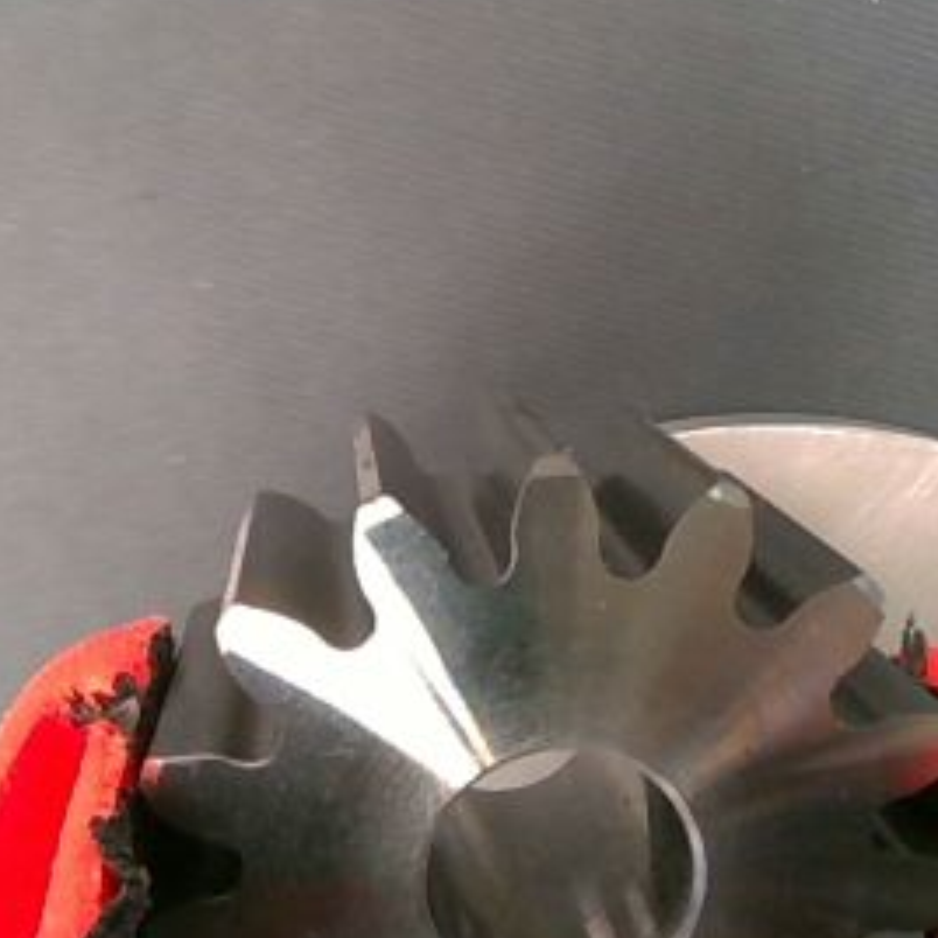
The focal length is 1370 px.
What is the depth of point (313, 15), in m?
0.151
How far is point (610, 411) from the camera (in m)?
0.156
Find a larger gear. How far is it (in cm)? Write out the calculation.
Pixel: (547, 810)
Endpoints: (152, 803), (883, 803)
Size in pixels = 883 - 152 = 731 px
Physical size: about 4.1 cm
Depth = focal length * physical size / size in pixels = 1370 * 4.1 / 731 = 7.7 cm
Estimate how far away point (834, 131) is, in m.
0.153
